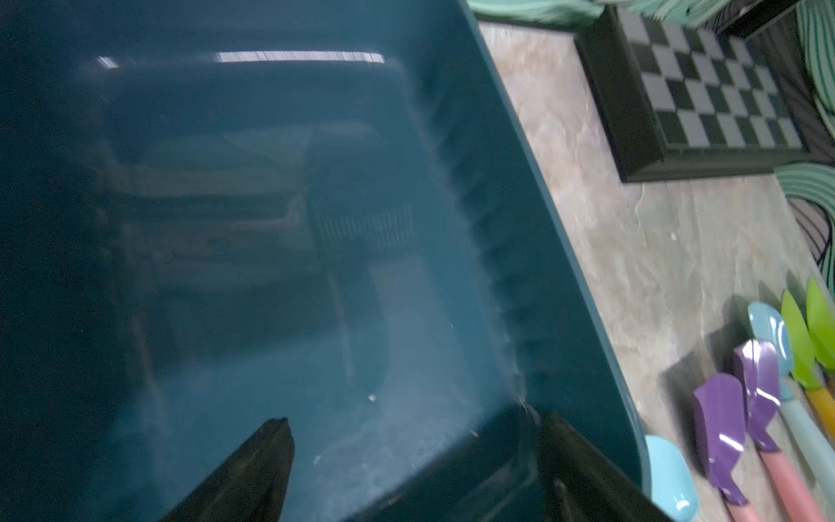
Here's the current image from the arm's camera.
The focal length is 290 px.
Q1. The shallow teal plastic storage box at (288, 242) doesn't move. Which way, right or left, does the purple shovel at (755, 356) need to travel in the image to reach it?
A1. left

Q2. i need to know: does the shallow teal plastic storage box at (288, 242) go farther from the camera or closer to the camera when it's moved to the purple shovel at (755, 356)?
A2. farther

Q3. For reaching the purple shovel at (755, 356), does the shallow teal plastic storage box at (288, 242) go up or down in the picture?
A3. down

